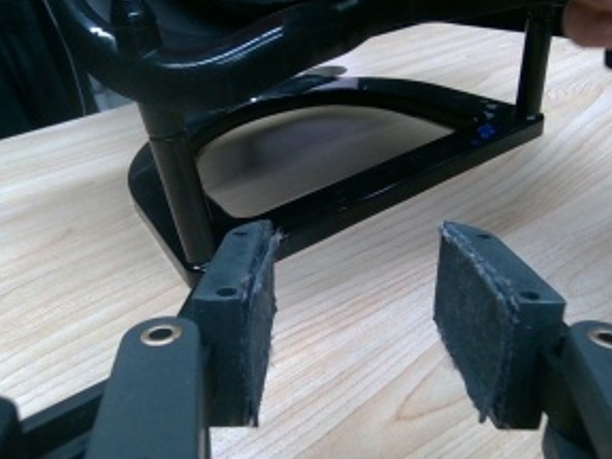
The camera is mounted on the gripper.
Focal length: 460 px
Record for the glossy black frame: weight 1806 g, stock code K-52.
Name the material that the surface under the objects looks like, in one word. Wood
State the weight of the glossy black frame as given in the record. The record gives its weight as 1806 g.
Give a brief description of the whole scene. A glossy black rack-like frame with upright posts and a curved upper bar stands on a light wood-grain surface. Two dark gripper fingers with worn, frayed pads reach in from the bottom of the view. Part of a person's hand is just visible at the top right.
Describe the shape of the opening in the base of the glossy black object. The opening is roughly a half circle, with one straight side and one curved side.
Need to know the nearer one: the point at <248, 299> or the point at <457, 16>. The point at <248, 299>
Is the point at <325, 267> farther from the camera than the point at <350, 112>? Answer yes or no. No
